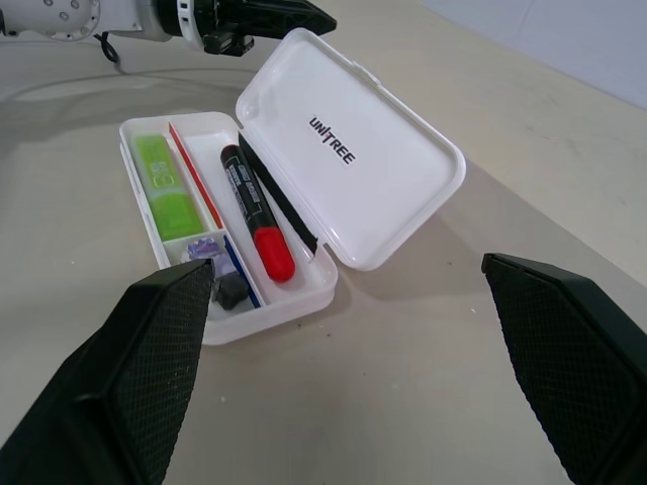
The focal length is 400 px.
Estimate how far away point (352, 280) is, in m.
0.252
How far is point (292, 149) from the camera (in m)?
0.290
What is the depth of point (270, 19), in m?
0.321
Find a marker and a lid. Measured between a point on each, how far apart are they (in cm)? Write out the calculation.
Marker: at (268, 237), depth ~ 24.7 cm
Lid: at (365, 171), depth ~ 24.6 cm
Gap in the image plane ~ 7.3 cm
Depth gap = 24.7 - 24.6 = 0.1 cm
Straight-line distance = sqrt(gap in the image plane**2 + depth gap**2) = sqrt(7.3**2 + 0.1**2) = 7.3 cm
